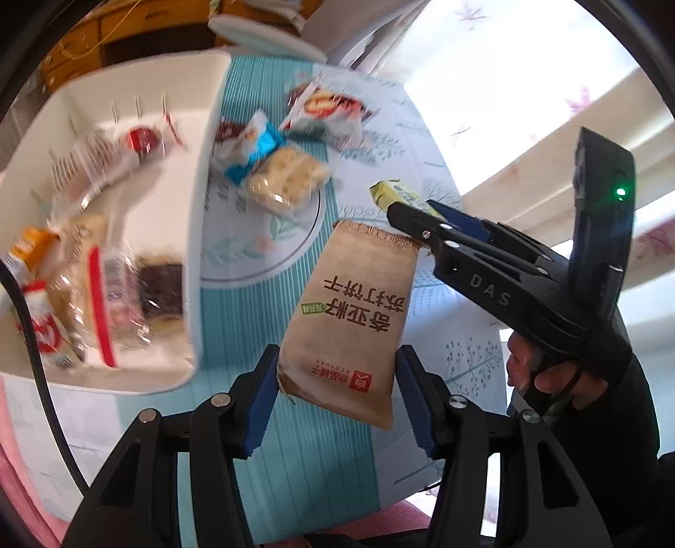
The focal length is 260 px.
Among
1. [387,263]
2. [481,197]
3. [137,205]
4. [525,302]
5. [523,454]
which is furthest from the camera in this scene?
[481,197]

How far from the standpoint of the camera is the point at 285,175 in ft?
0.777

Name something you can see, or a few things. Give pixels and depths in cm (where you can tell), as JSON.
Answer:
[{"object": "white bin", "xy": [198, 236]}, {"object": "green pack", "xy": [392, 192]}, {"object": "red-and-white bag", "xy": [329, 110], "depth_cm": 25.2}, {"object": "blue-and-white pack", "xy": [249, 148], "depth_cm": 22.7}, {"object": "brown paper cracker pack", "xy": [355, 312], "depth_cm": 12.5}]

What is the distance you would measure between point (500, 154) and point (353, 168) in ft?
0.708

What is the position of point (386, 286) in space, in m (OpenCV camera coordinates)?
(0.026, 0.000, 0.133)

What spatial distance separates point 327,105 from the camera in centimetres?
25.1

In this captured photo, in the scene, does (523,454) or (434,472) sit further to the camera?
(434,472)

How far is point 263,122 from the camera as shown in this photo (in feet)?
0.756

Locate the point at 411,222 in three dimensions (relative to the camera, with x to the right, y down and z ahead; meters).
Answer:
(0.044, -0.037, 0.146)

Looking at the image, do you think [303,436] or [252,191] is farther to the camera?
[252,191]

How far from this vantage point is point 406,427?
0.250m

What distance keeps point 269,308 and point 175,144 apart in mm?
225

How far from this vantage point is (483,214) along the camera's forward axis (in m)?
0.334

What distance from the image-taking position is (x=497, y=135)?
0.276m

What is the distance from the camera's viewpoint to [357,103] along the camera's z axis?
261mm

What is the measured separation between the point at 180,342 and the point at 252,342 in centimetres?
6.6

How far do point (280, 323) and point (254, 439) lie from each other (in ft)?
0.540

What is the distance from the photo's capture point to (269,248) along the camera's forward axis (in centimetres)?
24.6
